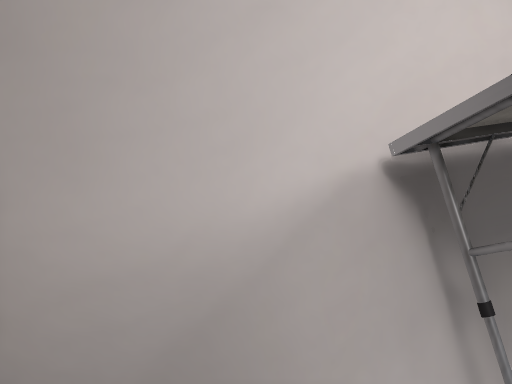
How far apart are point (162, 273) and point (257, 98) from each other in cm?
44.2

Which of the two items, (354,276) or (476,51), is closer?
(354,276)

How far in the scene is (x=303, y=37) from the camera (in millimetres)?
1152

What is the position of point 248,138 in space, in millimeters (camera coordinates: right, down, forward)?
(-16, -117, 1029)

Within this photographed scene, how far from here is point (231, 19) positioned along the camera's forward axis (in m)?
1.09

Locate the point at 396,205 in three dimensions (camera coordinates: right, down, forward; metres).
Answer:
(0.335, 0.032, 1.124)

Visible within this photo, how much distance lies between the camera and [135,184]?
91.7 cm

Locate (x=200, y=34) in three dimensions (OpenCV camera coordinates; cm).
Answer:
(-12.4, -35.2, 105.2)

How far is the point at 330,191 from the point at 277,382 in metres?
0.42

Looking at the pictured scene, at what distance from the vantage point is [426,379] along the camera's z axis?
103.4 centimetres

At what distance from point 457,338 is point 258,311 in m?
0.50

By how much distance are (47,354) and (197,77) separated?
2.012 feet

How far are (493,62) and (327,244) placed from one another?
2.646 ft

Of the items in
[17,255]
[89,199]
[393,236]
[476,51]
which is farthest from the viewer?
[476,51]

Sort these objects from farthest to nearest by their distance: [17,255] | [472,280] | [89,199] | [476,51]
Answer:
[476,51] > [472,280] > [89,199] > [17,255]

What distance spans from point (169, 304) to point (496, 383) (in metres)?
0.79

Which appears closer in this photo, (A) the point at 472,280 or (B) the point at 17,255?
(B) the point at 17,255

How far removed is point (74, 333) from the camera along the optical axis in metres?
0.81

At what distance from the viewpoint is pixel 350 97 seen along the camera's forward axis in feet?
3.80

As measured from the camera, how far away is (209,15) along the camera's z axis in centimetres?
107.3

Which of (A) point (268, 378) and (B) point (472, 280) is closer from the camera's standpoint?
(A) point (268, 378)

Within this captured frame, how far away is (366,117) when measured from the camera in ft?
3.80

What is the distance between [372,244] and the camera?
3.519ft
